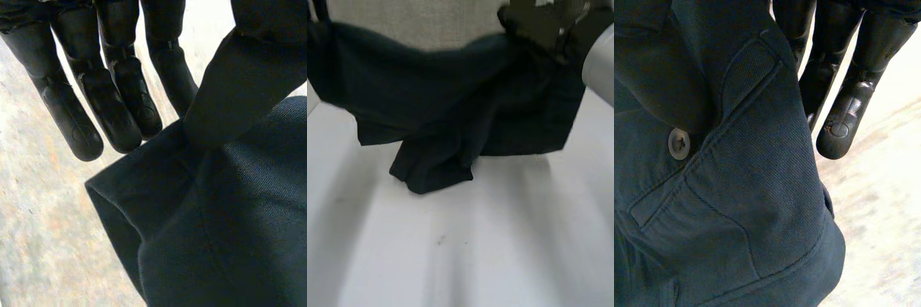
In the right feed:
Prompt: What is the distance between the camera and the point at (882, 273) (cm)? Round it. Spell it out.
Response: fifty-six centimetres

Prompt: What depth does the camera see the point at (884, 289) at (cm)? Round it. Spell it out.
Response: fifty-six centimetres

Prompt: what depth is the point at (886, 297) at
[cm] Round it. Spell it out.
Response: fifty-five centimetres

